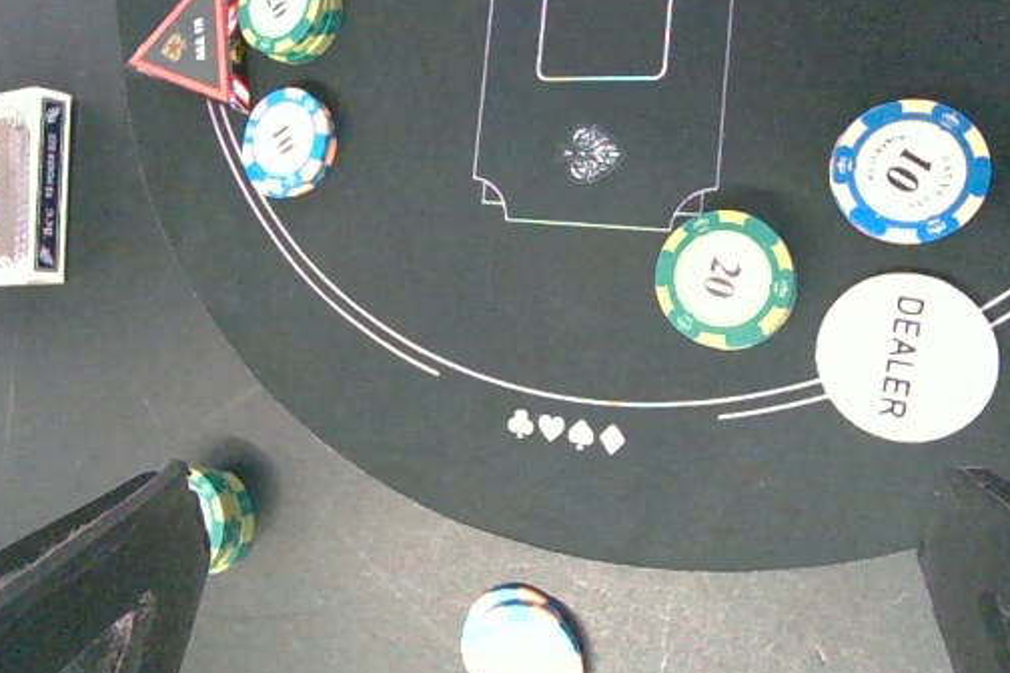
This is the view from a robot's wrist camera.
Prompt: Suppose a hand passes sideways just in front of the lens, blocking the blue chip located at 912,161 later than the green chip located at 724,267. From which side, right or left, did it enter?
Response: left

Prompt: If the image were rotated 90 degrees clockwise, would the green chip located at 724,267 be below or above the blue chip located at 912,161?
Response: above

